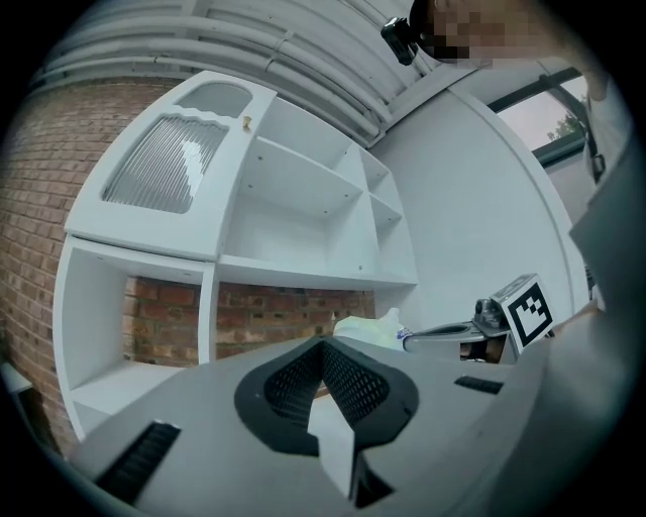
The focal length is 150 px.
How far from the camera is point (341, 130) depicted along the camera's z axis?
40.95 inches

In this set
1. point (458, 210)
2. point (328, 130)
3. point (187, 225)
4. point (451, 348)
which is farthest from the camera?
point (458, 210)

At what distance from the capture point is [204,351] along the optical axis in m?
0.159

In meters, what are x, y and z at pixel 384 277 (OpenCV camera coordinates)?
(0.185, 0.055, 0.440)

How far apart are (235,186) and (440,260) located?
1.029m

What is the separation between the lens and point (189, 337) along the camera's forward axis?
13.39 inches

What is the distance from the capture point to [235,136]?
24.8 centimetres

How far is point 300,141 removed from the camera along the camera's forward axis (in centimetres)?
57.8

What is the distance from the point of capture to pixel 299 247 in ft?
1.897

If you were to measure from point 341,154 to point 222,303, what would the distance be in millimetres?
800

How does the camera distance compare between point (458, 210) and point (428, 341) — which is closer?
point (428, 341)

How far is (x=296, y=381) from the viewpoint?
0.227 ft

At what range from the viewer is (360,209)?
51.0 cm

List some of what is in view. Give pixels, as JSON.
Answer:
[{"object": "pack", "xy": [372, 330]}]

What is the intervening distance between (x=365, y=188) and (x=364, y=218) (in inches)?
4.95

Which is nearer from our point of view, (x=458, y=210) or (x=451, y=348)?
(x=451, y=348)

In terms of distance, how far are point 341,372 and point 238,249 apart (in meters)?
0.473

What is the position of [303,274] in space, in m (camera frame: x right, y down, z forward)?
(-0.038, 0.030, 0.295)
